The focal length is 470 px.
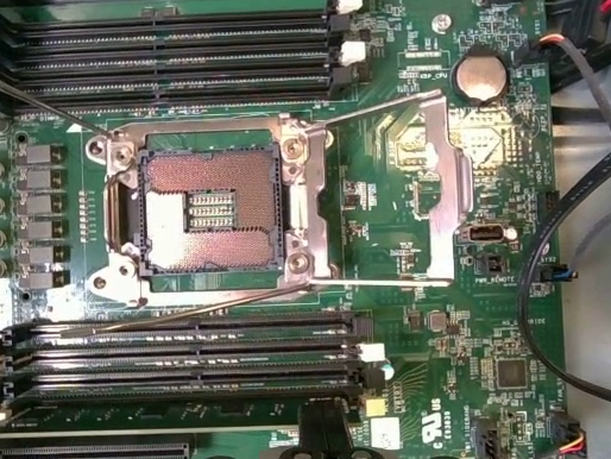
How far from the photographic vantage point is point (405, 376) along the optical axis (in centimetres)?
19.2

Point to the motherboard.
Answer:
[430, 252]

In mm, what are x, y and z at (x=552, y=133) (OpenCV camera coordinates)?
(102, -40, 199)

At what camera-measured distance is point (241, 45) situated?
7.64 inches

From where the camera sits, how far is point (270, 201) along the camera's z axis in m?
0.192

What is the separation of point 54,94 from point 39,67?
13mm

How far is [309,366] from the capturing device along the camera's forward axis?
188 millimetres

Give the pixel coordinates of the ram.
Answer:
[169, 395]

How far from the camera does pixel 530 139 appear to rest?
200 mm

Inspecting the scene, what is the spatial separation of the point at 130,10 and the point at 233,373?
15.9cm

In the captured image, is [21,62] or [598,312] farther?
[598,312]

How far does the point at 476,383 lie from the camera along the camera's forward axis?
0.632 feet

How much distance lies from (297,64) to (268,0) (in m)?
0.031

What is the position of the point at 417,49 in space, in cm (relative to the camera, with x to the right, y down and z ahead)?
(4.7, -7.6, 20.0)

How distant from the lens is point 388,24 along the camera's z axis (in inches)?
7.90

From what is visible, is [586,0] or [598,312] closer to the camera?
[586,0]

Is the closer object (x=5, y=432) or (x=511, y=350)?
(x=5, y=432)

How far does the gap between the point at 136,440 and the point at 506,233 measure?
16.9 centimetres

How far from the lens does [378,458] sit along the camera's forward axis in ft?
0.347
